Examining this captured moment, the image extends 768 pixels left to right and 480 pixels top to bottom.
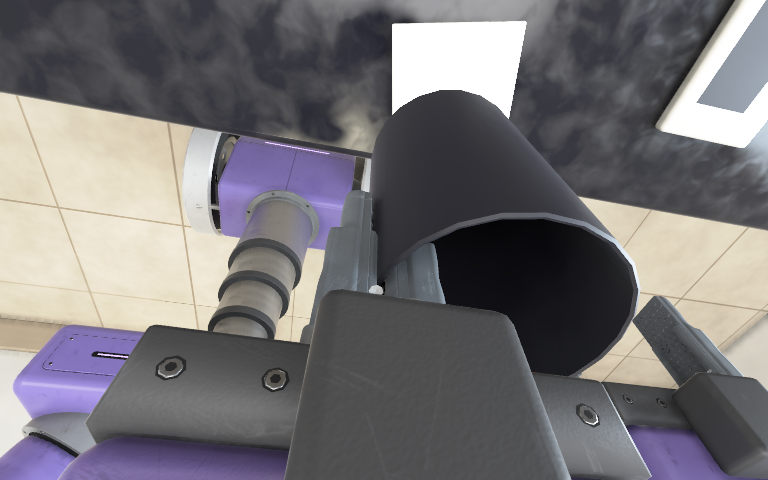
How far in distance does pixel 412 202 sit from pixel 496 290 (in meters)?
0.094

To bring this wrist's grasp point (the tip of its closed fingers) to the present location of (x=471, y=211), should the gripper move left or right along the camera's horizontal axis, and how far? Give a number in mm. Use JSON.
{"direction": "right", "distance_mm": 27}

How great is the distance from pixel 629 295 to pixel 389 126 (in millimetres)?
137

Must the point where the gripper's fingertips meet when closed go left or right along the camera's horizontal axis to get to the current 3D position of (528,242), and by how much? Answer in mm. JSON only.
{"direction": "right", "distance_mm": 79}

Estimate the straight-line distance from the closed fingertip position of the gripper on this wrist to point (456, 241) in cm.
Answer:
9.0

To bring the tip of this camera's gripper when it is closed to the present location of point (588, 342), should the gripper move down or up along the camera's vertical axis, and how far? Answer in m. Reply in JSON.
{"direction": "down", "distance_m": 0.046}

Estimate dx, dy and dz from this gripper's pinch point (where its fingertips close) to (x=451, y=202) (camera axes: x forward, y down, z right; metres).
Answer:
(-0.051, -0.003, 0.023)

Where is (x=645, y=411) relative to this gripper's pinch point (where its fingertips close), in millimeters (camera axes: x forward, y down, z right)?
(8, 86, 122)

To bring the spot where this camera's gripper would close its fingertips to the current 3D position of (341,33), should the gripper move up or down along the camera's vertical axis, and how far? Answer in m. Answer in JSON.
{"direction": "up", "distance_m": 0.226}

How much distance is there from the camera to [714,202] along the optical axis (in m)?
0.553

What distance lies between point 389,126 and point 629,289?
5.37 inches

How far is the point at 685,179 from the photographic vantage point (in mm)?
529

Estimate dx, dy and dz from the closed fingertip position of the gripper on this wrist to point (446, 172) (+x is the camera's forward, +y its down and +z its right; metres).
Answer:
(-0.036, -0.015, 0.024)

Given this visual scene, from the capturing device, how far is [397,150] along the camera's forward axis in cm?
16.3

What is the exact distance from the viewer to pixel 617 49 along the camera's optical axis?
0.427 metres

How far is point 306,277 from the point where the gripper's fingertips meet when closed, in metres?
1.502

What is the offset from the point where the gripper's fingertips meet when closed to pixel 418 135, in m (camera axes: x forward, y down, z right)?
(0.002, -0.038, 0.018)

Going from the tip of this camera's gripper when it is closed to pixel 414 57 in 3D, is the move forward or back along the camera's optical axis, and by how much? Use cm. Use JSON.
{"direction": "forward", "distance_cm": 26.5}

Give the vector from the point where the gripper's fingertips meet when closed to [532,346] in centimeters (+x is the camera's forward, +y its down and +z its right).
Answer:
(-0.1, 5.4, 6.7)

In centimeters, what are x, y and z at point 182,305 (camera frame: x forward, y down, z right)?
(169.9, 30.5, -93.9)
